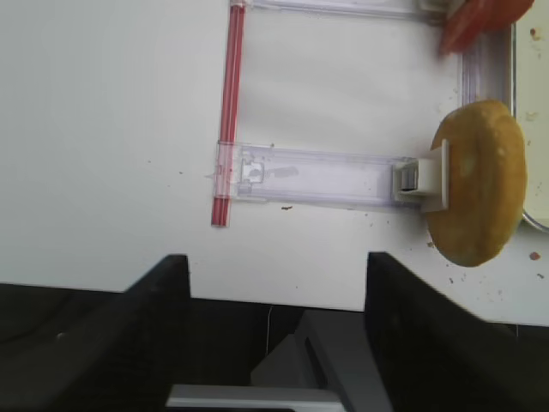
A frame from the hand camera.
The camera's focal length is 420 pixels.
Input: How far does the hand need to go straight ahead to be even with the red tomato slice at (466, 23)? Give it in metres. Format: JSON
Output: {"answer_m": 0.173}
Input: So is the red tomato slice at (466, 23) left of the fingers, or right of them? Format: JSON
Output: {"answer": "right"}
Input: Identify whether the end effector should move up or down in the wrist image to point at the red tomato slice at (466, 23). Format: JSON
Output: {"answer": "up"}
